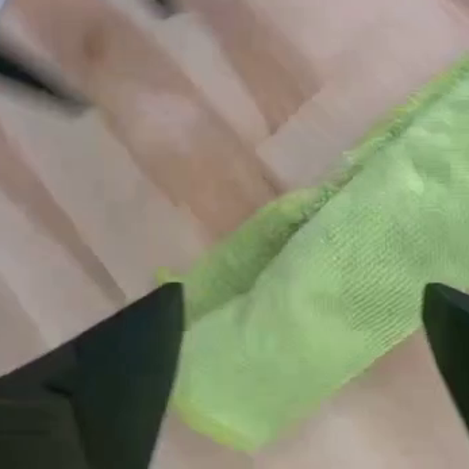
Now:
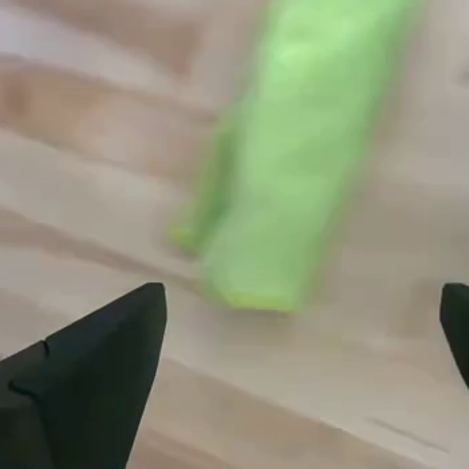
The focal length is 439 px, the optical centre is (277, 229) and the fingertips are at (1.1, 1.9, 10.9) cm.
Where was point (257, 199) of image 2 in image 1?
[278, 317]
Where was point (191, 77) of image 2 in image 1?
[279, 130]
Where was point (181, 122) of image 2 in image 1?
[246, 172]
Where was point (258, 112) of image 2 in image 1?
[330, 219]
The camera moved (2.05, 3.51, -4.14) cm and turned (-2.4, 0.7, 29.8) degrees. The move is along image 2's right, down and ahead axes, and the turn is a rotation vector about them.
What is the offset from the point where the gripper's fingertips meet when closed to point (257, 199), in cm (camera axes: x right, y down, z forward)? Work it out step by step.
In image 1: (278, 317)
Lens distortion: small
With the camera's turn undone = (278, 317) rotated by (2.4, -0.7, -29.8) degrees = (312, 288)
Shift in y = 288 - 199 = 89 px
Pixels from centre = 288 - 229 = 59 px
Depth = (focal length · move down - pixels from centre · move ahead) / shift = (439 · 3.51 - 59 · (-4.14)) / 89 = (1540.89 - (-244.26)) / 89 = 1785.15 / 89 = 20.1 cm
Right of the camera = (x - centre x) · depth / focal length = (257 - 277) · 20.1 / 439 = -0.9 cm
Down from the camera = (y - centre y) · depth / focal length = (199 - 229) · 20.1 / 439 = -1.4 cm
Offset = (right, down, depth) - fingertips = (-0.9, -1.4, 20.1) - (1.1, 1.9, 10.9) = (-2.0, -3.3, 9.2) cm
Between the fingers? no
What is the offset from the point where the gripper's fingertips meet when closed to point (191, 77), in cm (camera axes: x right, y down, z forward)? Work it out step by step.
In image 1: (279, 130)
Lens distortion: small
With the camera's turn undone = (279, 130) rotated by (2.4, -0.7, -29.8) degrees = (219, 125)
Shift in y = 125 - 77 = 48 px
Pixels from centre = 125 - 229 = -104 px
Depth = (focal length · move down - pixels from centre · move ahead) / shift = (439 · 3.51 - (-104) · (-4.14)) / 48 = (1540.89 - 430.56) / 48 = 1110.33 / 48 = 23.1 cm
Right of the camera = (x - centre x) · depth / focal length = (191 - 277) · 23.1 / 439 = -4.5 cm
Down from the camera = (y - centre y) · depth / focal length = (77 - 229) · 23.1 / 439 = -8.0 cm
Offset = (right, down, depth) - fingertips = (-4.5, -8.0, 23.1) - (1.1, 1.9, 10.9) = (-5.6, -9.9, 12.2) cm
Between the fingers? no
